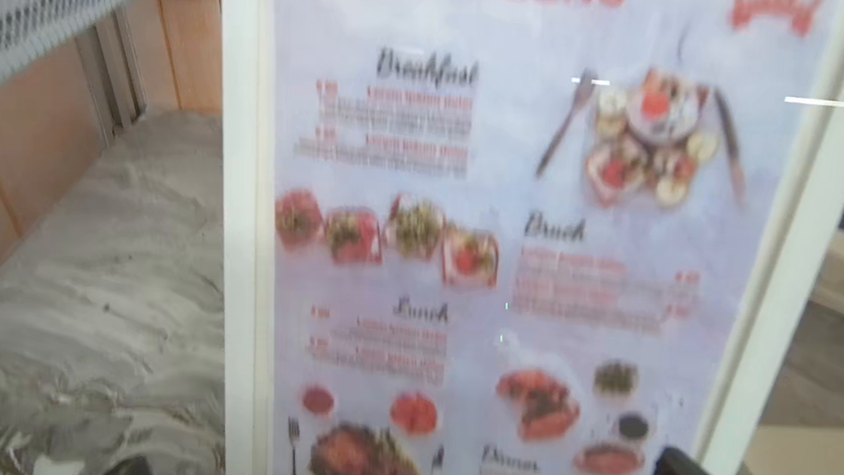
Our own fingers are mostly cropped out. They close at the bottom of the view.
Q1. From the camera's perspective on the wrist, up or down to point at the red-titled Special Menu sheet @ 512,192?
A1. For the fingers to point right at the red-titled Special Menu sheet @ 512,192, the wrist-cam view says move up.

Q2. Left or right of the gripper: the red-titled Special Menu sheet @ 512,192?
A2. To grasp the red-titled Special Menu sheet @ 512,192, the jaws have to slide right.

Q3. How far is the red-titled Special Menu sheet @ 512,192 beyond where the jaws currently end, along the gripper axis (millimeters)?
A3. Measured along the approach axis, the fingertips are short of the red-titled Special Menu sheet @ 512,192 by 62 mm.

